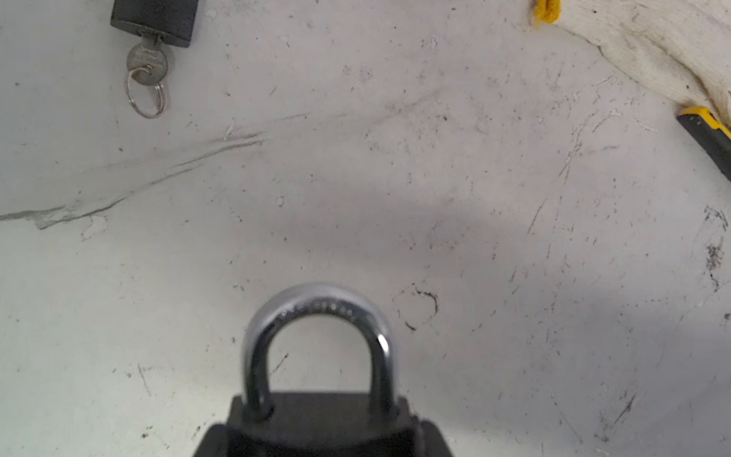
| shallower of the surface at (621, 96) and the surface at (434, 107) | The surface at (434, 107) |
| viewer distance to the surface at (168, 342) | 207 mm |
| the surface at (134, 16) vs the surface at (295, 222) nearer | The surface at (134, 16) |
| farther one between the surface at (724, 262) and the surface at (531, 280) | The surface at (724, 262) |
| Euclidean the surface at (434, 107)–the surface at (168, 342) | 162 mm |
